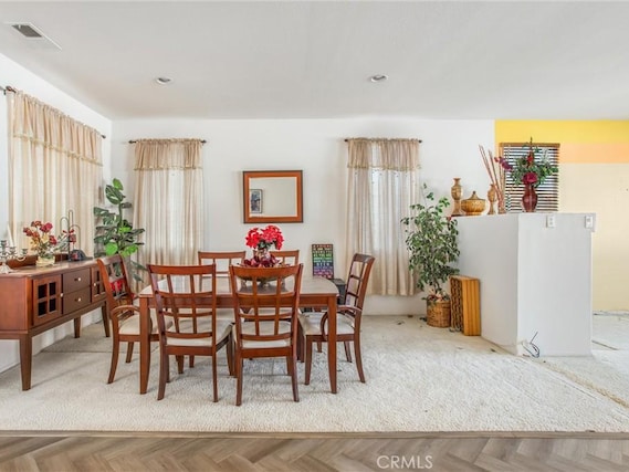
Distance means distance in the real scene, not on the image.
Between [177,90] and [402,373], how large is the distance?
352cm

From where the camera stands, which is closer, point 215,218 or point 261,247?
point 261,247

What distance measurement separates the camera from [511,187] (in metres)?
4.91

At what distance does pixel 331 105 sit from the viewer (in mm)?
4191

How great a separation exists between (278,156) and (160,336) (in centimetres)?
302

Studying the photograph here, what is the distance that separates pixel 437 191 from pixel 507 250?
1.67 metres

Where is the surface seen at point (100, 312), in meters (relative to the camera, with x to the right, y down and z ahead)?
(-2.74, 0.97, 4.41)

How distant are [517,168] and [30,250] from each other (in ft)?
15.1

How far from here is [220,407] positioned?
7.66ft

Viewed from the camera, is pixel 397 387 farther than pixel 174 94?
No

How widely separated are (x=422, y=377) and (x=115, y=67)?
377cm

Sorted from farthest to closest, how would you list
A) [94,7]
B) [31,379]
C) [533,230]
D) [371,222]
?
[371,222] → [533,230] → [31,379] → [94,7]

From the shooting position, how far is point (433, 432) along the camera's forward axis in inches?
81.4

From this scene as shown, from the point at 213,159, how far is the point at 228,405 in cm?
332

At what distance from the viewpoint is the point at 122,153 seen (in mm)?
4727

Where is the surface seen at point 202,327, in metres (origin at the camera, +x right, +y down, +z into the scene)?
(-0.87, 0.71, 2.69)

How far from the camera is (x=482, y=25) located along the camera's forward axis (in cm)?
256

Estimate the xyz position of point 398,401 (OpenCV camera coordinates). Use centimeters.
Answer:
(58, 115, 242)

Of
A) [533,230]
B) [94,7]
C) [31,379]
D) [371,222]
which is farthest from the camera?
[371,222]

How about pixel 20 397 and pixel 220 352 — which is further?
pixel 220 352

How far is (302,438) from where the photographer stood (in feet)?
6.62

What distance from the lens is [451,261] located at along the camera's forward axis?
435 centimetres

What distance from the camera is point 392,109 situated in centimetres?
442
